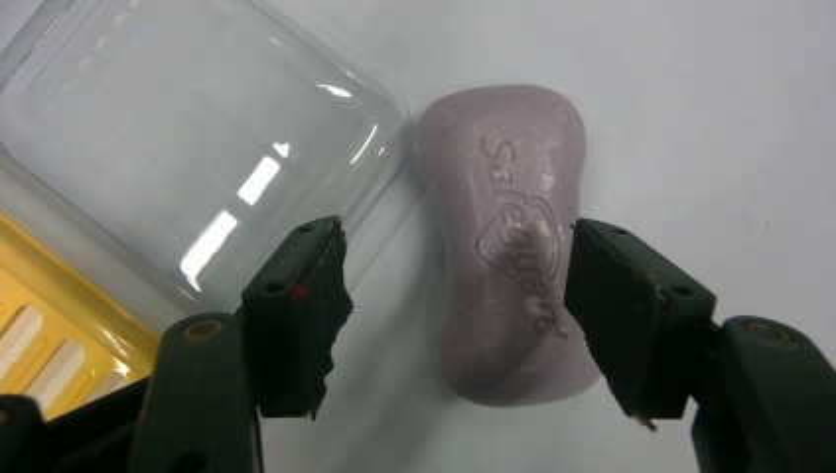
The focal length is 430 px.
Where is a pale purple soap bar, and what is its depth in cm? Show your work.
Position in the image: (499, 144)
Edge pixels: (495, 86), (527, 402)
Apparent span = √((527 - 495)² + (402 - 86)²) = 318 px
Physical span ≈ 9.0 cm
Distance from the camera = focal length · physical span / apparent span = 430 · 9.0 / 318 = 12.2 cm
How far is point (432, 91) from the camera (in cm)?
14.8
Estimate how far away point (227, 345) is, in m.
0.06
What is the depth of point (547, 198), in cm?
11.6
